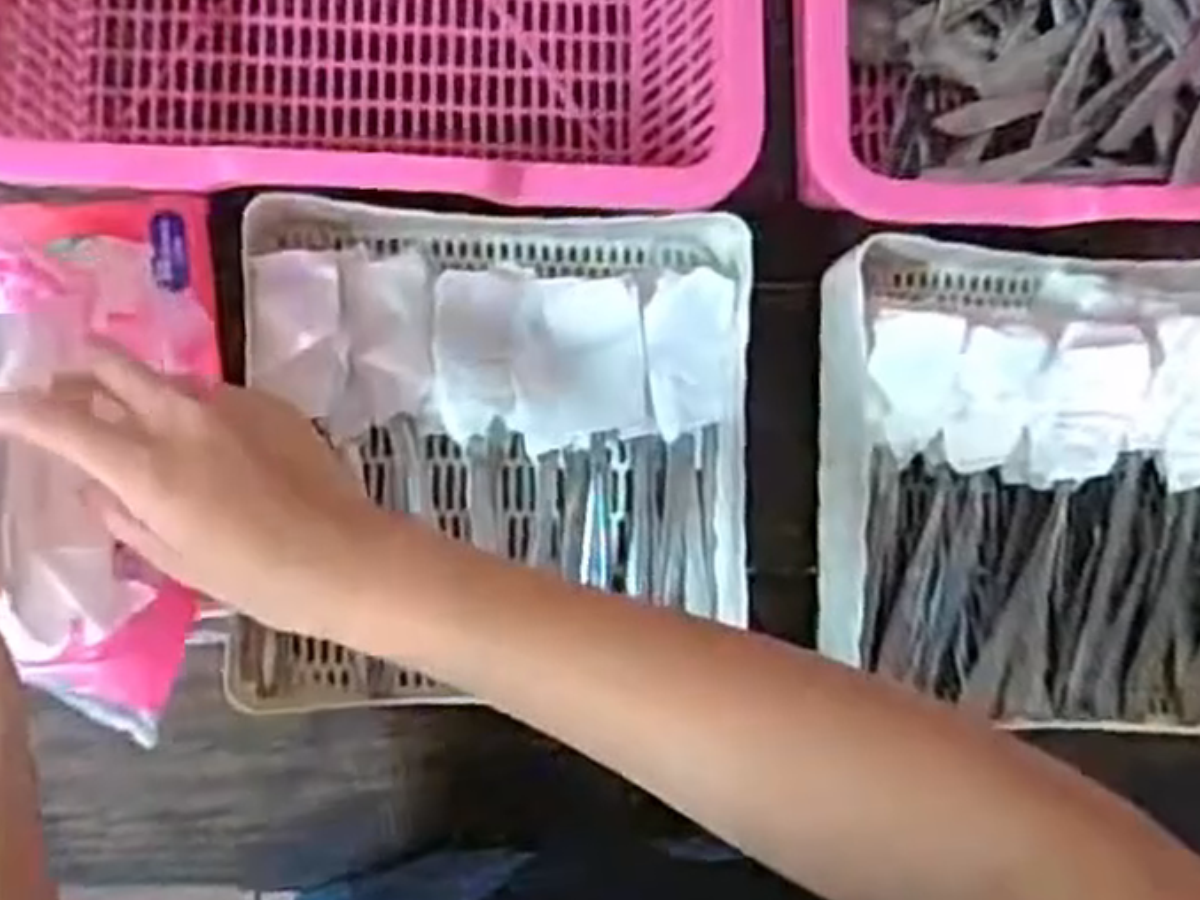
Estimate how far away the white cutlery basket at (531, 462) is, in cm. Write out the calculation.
Opposite edges: (246, 379), (748, 379)
Real span ≈ 21.5 cm
Span in pixels = 748 − 246 = 502 px
Focal length ≈ 1310 px
Depth = focal length × real span ÷ span in pixels = 1310 × 21.5 ÷ 502 = 56.1 cm
